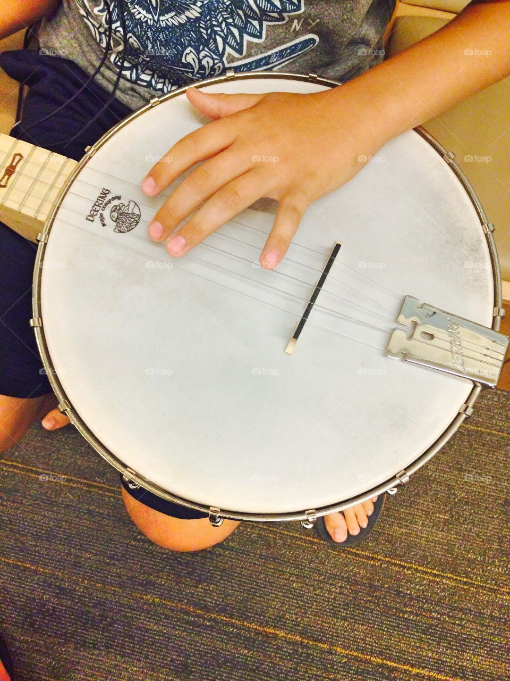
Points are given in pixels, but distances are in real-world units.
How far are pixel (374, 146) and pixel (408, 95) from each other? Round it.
roughly 0.04 m
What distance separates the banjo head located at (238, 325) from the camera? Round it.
roughly 0.35 m
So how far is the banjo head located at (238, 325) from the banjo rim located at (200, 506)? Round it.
roughly 0.11 m
